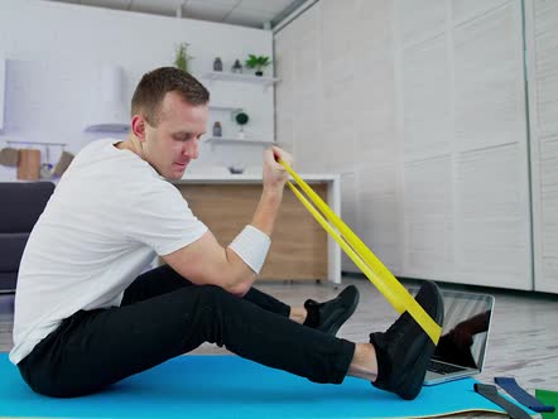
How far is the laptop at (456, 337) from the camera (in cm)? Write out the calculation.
Endpoints: (465, 291), (448, 381)
Actual span ≈ 27.2 cm
Apparent span = √((465 − 448)² + (381 − 291)²) = 92 px
Focal length ≈ 500 px
Distance from the camera = focal length × actual span ÷ apparent span = 500 × 27.2 ÷ 92 = 147.8 cm
